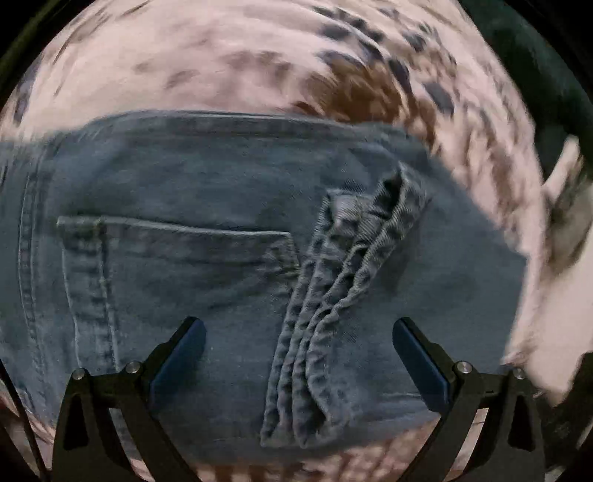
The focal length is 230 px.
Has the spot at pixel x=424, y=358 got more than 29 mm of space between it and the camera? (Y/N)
Y
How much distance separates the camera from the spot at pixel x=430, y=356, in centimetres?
I'd estimate 6.9 cm.
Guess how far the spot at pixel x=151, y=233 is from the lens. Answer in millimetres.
About 110 mm.
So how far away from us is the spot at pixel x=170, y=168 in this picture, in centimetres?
I'd say 11.7 cm.
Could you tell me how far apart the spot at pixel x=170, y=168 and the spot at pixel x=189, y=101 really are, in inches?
About 4.3 in.
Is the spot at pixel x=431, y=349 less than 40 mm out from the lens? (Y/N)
N
